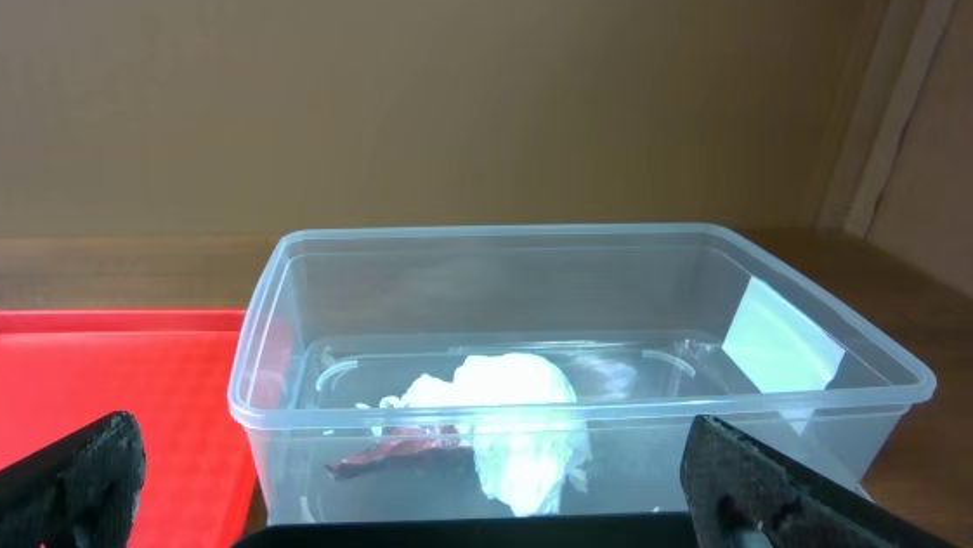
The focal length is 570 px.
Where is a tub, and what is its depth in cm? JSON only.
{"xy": [559, 245], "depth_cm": 39.9}
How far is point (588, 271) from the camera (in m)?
0.409
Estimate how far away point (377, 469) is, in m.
0.242
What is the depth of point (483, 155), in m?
0.607
